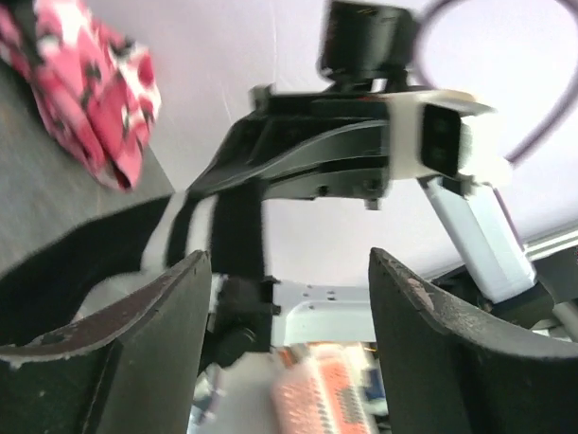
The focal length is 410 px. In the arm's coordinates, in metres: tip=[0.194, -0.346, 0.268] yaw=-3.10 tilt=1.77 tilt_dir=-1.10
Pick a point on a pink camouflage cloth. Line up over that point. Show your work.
Pink camouflage cloth: pixel (85, 68)
Going straight down, the gripper lands: left of the picture
Error right in the picture ~ -0.137 m, ignoring height (the point only appears right of the landing spot because of the viewpoint)
Error up in the picture ~ 0.344 m
Picture right, in the arm's axes = (cos(yaw), sin(yaw)) = (cos(-3.10), sin(-3.10)) = (-0.999, -0.042)
Picture up, in the arm's axes = (-sin(yaw), cos(yaw)) = (0.042, -0.999)
Move = error right * picture right + error up * picture up = -0.137 * (-0.999, -0.042) + 0.344 * (0.042, -0.999) = (0.151, -0.338) m
Target = tip + move = (0.194, -0.346) + (0.151, -0.338) = (0.345, -0.684) m
Distance to move = sqrt(0.151**2 + (-0.338)**2) = 0.370 m
Lined up before the move (within 0.02 m)? 0.370 >= 0.02, so no
